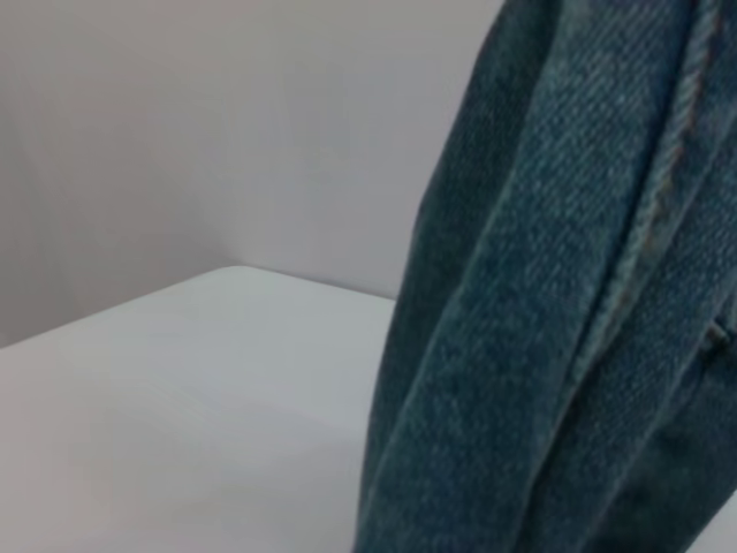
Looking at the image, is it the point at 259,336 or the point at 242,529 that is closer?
the point at 242,529

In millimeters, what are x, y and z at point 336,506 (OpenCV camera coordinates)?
(-20, 113, 348)

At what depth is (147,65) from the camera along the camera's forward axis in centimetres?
67.4

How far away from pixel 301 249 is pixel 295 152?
99 millimetres

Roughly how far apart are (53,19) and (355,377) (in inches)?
20.55

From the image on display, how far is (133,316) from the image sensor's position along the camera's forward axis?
640mm

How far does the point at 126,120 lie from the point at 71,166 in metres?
0.14

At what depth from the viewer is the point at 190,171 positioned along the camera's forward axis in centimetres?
70.7

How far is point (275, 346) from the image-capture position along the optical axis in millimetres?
541

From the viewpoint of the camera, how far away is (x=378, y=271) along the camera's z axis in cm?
62.2

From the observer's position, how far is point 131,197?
30.81 inches

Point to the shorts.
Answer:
(576, 346)

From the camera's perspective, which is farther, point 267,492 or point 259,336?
point 259,336

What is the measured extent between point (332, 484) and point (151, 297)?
383mm

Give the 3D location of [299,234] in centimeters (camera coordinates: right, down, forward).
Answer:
(-7.3, -4.1, 66.1)

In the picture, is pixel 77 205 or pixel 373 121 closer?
pixel 373 121

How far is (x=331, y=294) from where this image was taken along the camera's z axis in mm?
633

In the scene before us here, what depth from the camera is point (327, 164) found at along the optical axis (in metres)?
0.60
